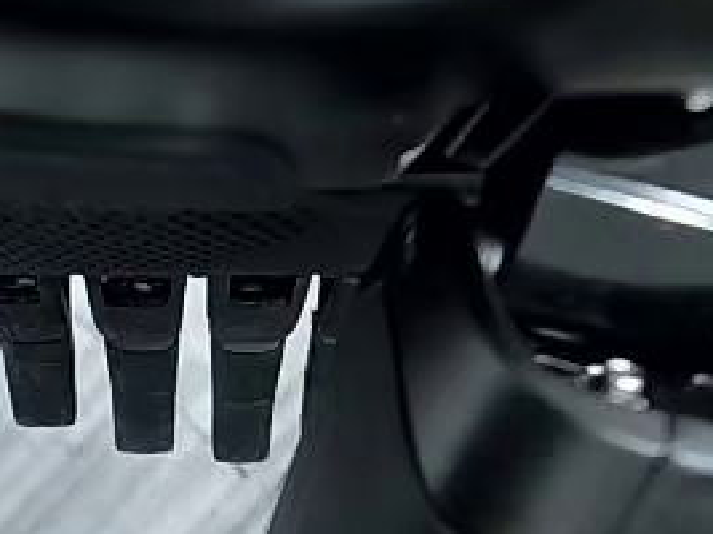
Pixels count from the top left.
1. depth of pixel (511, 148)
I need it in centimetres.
7.0 cm.
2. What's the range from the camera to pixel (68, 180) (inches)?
Estimated at 2.6 in.
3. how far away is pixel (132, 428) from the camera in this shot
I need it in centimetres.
Around 18.4 cm.
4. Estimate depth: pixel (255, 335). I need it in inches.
Pixel (255, 335) sits about 5.8 in away.
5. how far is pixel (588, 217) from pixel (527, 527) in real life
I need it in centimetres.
Somewhere around 2.4 cm.
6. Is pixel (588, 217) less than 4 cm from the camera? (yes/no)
no
